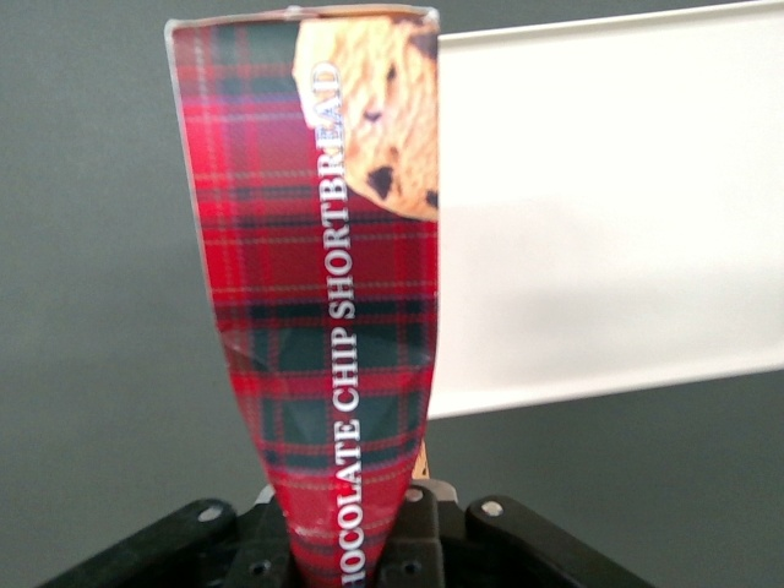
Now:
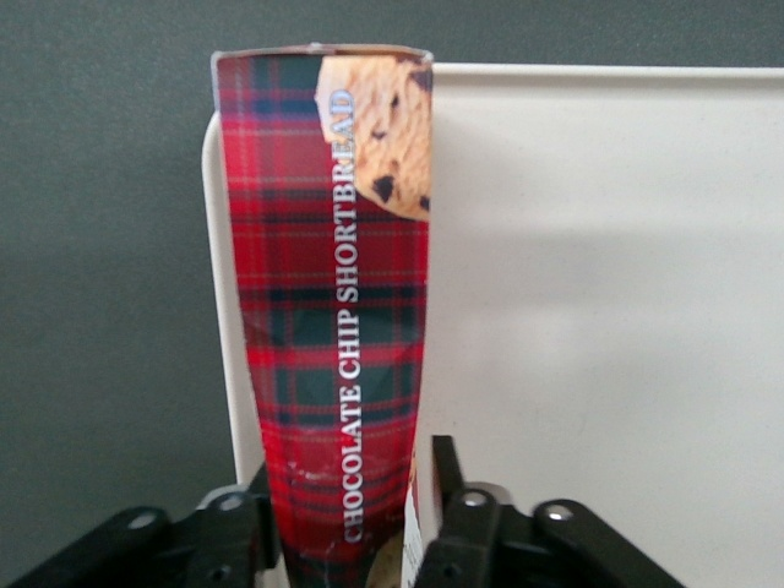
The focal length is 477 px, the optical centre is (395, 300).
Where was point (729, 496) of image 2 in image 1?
[610, 281]
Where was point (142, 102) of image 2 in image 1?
hidden
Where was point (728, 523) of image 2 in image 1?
[613, 299]
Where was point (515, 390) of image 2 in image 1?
[467, 219]
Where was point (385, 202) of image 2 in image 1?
moved
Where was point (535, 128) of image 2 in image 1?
[457, 69]
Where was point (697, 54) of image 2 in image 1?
[537, 21]
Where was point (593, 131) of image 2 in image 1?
[488, 68]
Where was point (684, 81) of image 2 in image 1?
[532, 36]
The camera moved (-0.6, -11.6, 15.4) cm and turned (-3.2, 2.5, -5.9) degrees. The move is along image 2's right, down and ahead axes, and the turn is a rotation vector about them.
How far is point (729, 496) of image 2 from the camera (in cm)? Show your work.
Same point in image 1: (610, 281)
Lens distortion: small
Without the rotation = (610, 281) rotated by (3.2, -2.5, 5.9) degrees = (588, 276)
Parallax in y = 276 − 496 = -220 px
Pixels from centre = 276 − 300 = -24 px
Depth = (focal length × move down − pixels from centre × move ahead) / parallax = (477 × (-11.6) − (-24) × 15.4) / (-220) = (-5533.2 − (-369.6)) / (-220) = -5163.6 / (-220) = 23.5 cm
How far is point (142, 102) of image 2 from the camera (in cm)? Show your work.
Same point in image 1: hidden, so can't triangulate
Depth ≈ 16.7 cm
